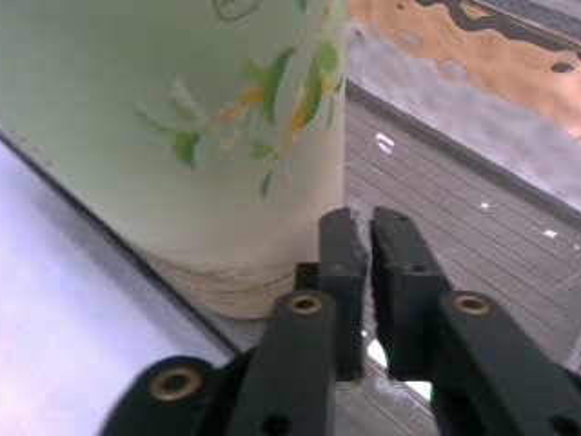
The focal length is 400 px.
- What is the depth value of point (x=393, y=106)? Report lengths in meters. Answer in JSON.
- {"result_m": 0.219}
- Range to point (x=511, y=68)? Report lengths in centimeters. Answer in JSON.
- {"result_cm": 15.2}
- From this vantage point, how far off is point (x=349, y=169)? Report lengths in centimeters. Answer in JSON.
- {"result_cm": 20.4}
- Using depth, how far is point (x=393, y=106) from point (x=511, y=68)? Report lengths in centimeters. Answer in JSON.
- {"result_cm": 7.4}
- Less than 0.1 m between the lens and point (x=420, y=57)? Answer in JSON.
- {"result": false}
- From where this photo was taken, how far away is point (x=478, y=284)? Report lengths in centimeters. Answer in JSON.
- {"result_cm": 16.9}
